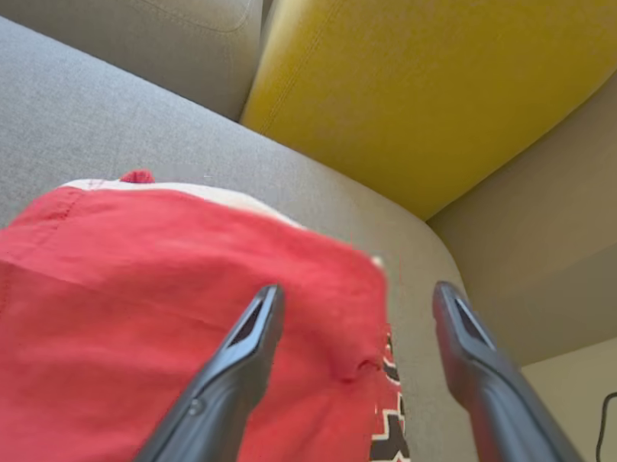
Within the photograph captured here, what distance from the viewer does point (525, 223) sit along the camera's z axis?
491 millimetres

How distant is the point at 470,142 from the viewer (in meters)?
0.45

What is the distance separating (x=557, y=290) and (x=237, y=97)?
0.48 metres

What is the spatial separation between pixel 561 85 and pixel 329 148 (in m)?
0.27

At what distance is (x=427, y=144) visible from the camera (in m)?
0.46

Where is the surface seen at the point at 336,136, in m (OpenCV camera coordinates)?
(0.036, -0.117, 0.482)

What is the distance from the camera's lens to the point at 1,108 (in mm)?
267

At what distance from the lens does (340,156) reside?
0.49 metres

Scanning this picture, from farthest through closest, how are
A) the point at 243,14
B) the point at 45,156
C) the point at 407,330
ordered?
the point at 243,14
the point at 407,330
the point at 45,156

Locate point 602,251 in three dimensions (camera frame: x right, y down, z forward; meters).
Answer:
(0.334, 0.022, 0.390)

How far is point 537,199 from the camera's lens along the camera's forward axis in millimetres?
493

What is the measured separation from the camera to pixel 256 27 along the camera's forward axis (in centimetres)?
55.8

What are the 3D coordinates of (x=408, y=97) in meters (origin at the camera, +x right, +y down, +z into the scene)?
(0.112, -0.149, 0.424)

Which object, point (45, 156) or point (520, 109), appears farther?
point (520, 109)

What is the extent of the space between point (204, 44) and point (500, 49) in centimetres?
34.0

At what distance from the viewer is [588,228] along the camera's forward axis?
16.26 inches

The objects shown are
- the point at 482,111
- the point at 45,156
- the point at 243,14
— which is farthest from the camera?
the point at 243,14

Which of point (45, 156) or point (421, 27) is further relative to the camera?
point (421, 27)

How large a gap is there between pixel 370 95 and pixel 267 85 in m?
0.14

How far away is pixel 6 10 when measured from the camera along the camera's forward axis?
40.8 centimetres

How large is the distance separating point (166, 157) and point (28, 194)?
10.4cm

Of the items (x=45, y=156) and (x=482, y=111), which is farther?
(x=482, y=111)

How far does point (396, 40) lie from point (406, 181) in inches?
7.10
